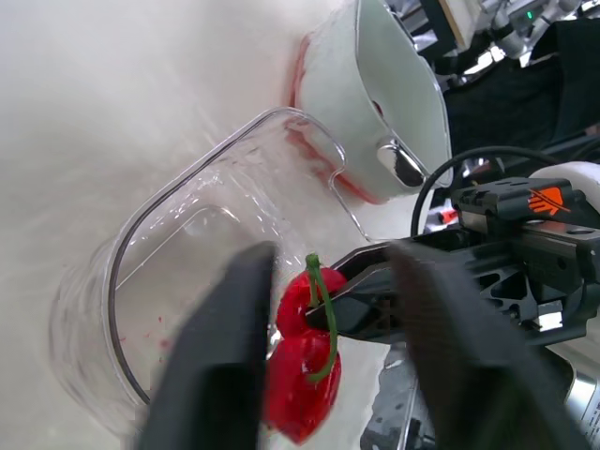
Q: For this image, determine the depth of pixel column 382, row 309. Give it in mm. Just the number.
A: 126
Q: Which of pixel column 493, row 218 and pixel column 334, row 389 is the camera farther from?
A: pixel column 493, row 218
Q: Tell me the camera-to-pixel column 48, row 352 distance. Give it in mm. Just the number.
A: 135
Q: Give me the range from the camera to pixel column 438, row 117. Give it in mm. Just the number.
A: 365
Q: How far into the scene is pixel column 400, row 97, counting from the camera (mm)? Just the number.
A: 395
